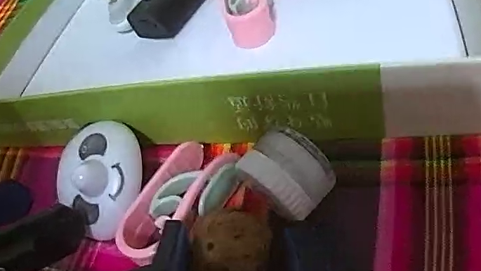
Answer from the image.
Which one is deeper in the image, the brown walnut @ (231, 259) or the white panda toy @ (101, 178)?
the white panda toy

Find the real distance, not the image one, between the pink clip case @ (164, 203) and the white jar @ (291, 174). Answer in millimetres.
45 mm

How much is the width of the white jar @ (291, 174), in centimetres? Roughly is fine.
3 cm

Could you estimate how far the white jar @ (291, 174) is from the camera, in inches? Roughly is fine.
5 in

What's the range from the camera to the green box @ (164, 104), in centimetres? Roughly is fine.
15 cm

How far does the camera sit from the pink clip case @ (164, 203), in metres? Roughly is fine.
0.14 m

